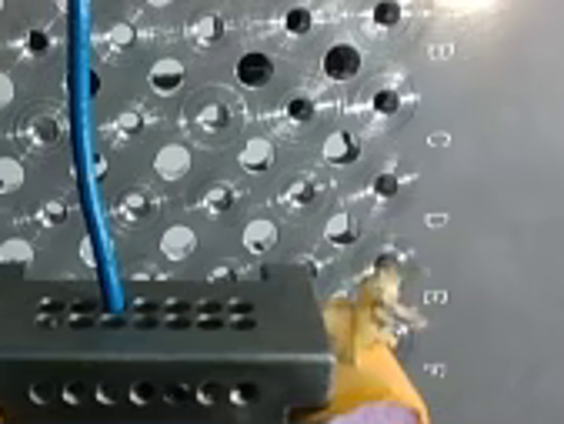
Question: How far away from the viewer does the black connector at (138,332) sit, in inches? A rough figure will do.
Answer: 5 inches

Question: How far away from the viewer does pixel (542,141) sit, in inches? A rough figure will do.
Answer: 10 inches

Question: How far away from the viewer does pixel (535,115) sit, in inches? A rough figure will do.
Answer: 10 inches

